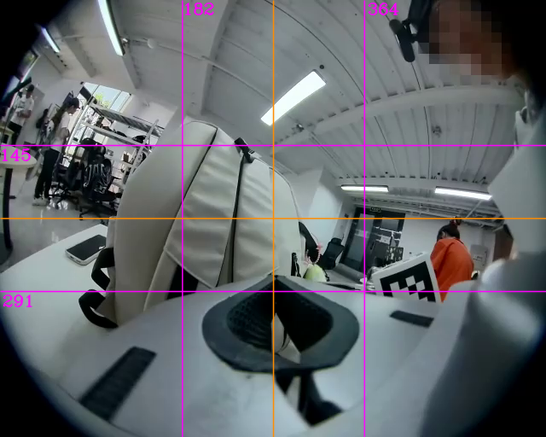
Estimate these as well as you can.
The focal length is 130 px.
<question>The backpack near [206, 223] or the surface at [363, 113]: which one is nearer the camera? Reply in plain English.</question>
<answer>The backpack near [206, 223] is in front.</answer>
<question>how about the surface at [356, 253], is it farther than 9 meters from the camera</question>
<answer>no</answer>
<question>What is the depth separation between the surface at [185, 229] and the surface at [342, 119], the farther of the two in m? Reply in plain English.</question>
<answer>I'd say 1.37 meters.</answer>
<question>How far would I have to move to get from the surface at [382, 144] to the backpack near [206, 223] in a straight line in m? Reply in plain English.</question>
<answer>Looks like 2.79 meters.</answer>
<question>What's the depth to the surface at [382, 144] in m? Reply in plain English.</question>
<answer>1.68 meters, roughly.</answer>
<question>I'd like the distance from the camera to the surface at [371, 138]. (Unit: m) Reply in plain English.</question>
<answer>About 1.69 meters from the camera.</answer>
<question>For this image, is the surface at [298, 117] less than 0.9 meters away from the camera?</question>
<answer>no</answer>
